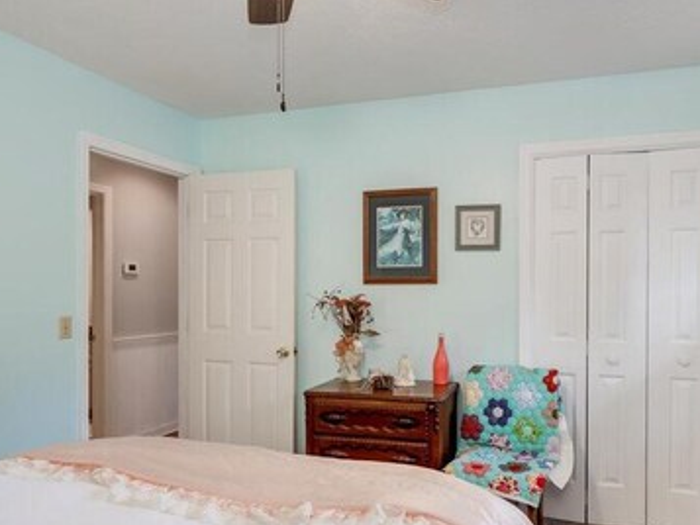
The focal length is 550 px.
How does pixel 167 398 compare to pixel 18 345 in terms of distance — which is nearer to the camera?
pixel 18 345

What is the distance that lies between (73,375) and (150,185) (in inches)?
93.5

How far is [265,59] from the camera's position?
9.55 feet

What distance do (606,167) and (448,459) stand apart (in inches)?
71.2

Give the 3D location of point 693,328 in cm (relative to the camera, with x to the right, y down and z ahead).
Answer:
(181, 35, 272)

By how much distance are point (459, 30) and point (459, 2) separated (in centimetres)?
24

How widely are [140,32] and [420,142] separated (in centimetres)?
156

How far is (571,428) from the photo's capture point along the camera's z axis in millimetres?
2927

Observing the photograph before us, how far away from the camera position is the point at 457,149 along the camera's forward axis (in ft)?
10.7

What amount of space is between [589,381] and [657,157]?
1257 millimetres

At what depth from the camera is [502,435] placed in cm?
283

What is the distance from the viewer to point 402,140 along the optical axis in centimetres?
341

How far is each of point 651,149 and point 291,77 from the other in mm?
1980

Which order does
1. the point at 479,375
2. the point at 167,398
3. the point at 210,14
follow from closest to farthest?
the point at 210,14 → the point at 479,375 → the point at 167,398

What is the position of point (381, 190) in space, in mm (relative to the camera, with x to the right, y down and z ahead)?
(210, -432, 3422)

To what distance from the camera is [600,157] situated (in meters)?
2.94

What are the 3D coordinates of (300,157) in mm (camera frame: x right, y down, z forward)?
(-295, -672, 3692)

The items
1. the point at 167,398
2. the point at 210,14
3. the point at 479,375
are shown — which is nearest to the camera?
the point at 210,14

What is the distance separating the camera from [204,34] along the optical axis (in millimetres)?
2657

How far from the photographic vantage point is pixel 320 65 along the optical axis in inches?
116

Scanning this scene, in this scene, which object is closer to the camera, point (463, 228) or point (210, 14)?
point (210, 14)

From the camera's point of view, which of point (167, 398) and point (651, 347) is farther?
point (167, 398)

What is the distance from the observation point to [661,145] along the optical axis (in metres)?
2.81
